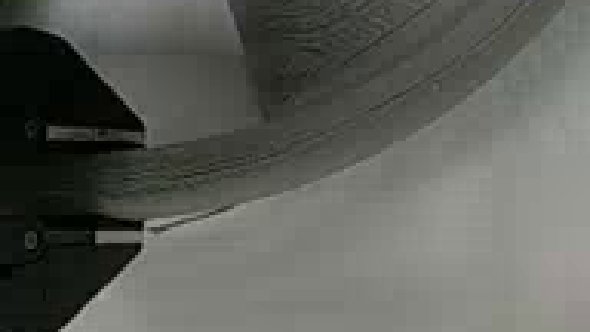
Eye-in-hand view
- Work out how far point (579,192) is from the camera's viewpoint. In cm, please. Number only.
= 19.0
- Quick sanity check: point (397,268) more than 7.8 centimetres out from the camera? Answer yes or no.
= yes
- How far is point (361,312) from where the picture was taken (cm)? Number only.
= 19.0
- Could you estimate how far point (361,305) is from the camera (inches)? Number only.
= 7.5
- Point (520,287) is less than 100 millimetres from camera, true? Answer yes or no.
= no
